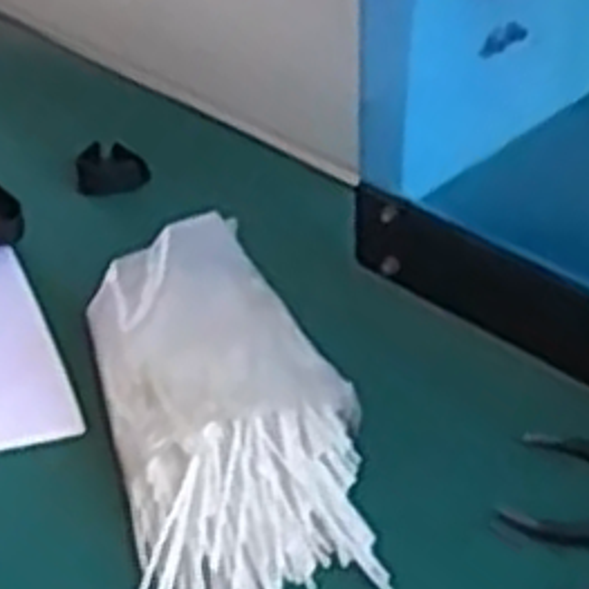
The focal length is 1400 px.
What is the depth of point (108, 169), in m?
0.812
